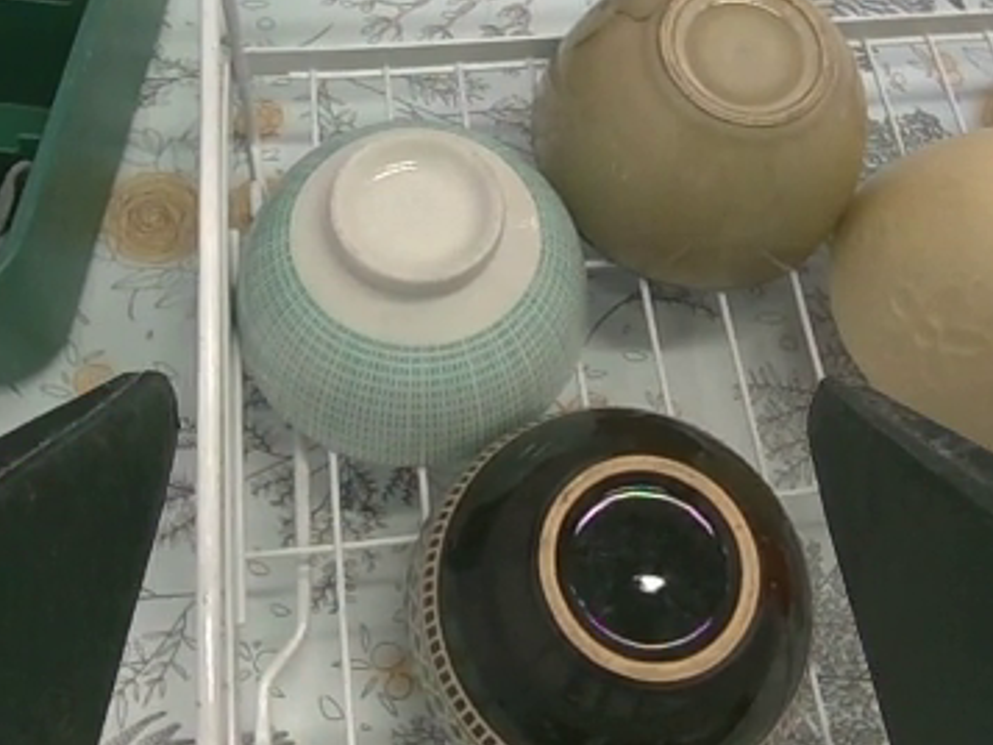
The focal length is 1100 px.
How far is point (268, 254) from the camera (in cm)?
31.1
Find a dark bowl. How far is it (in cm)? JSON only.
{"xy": [607, 593], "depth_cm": 25.2}
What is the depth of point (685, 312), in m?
0.408
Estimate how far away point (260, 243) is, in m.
0.318
